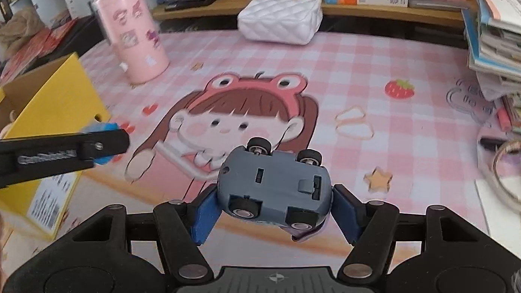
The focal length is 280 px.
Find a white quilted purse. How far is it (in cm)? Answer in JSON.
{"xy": [283, 18], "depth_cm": 38.5}
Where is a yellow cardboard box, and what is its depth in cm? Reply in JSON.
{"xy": [54, 98], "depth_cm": 25.4}
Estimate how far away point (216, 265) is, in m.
0.19
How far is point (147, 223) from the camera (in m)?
0.08
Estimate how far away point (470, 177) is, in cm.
20.7
